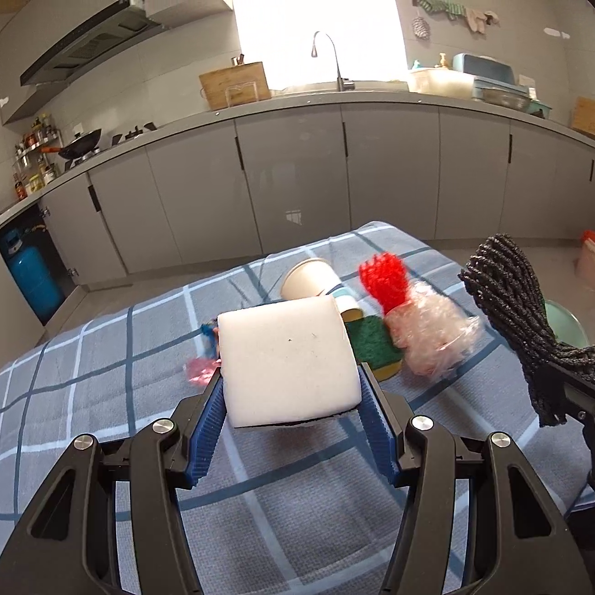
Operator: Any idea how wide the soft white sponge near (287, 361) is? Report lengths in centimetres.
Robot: Around 5.5 cm, I'd say.
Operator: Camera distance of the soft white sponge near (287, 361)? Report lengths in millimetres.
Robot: Roughly 114 mm from the viewpoint.
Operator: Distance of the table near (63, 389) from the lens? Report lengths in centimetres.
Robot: The camera is 29.9 cm from the table near (63, 389).
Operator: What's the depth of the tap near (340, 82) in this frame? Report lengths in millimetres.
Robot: Depth: 1147 mm.
